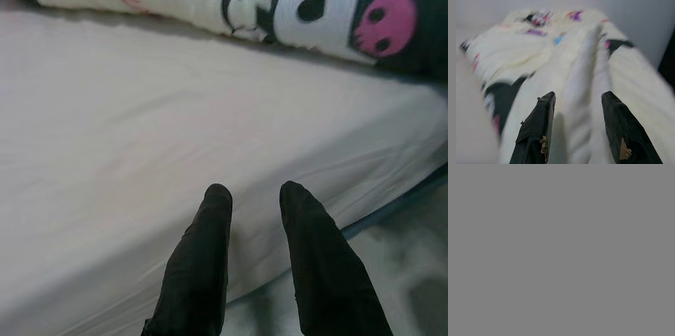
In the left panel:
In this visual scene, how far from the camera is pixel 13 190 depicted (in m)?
0.214

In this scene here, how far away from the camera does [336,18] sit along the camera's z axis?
0.665 feet

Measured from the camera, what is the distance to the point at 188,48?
10.40 inches

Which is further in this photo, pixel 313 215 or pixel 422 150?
pixel 422 150

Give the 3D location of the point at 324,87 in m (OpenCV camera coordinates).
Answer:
(0.078, -0.063, 0.223)

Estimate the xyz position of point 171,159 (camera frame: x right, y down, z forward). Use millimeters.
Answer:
(-40, -7, 211)

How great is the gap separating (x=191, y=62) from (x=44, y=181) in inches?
6.08

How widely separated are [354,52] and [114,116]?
198 millimetres

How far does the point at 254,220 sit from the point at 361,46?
0.154 metres

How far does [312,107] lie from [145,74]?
0.149 metres

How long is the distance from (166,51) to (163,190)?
14.4cm

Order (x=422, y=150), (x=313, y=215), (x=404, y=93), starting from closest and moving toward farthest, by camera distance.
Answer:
(x=313, y=215) → (x=404, y=93) → (x=422, y=150)

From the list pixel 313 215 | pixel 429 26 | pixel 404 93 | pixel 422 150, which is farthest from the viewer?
pixel 422 150

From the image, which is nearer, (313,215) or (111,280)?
(313,215)

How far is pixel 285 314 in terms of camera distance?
1.816 feet

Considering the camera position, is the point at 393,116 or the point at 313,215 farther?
the point at 393,116

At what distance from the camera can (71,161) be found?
8.65 inches

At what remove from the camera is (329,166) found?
8.74 inches

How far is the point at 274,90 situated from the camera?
0.748 ft

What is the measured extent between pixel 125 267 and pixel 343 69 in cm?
22.5

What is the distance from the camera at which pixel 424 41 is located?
189 mm

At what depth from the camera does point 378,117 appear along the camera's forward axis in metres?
0.217

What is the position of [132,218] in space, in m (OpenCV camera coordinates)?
(-0.063, 0.034, 0.194)
